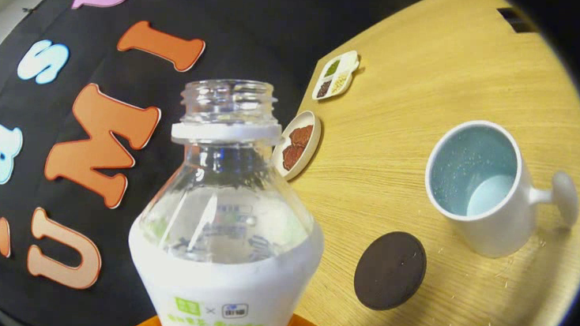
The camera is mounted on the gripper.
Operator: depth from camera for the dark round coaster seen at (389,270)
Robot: Approx. 28.3 centimetres.
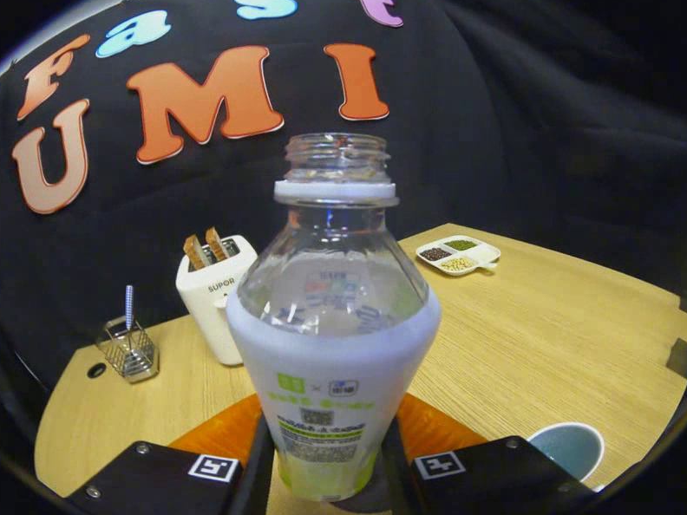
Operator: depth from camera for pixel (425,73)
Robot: Approx. 69.5 centimetres.
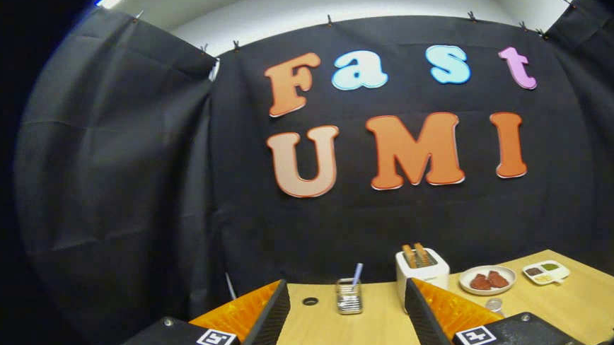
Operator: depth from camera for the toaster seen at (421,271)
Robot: Approx. 46.8 centimetres.
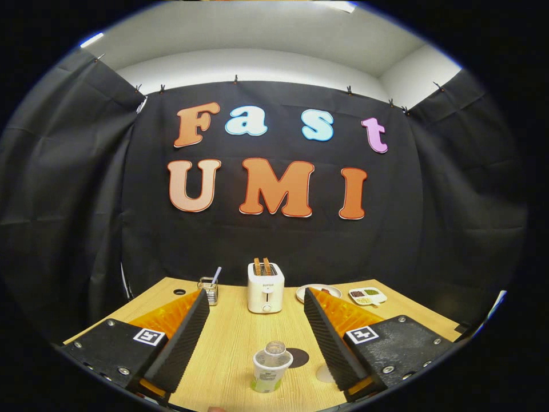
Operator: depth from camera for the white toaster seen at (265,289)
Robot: Approx. 54.5 centimetres.
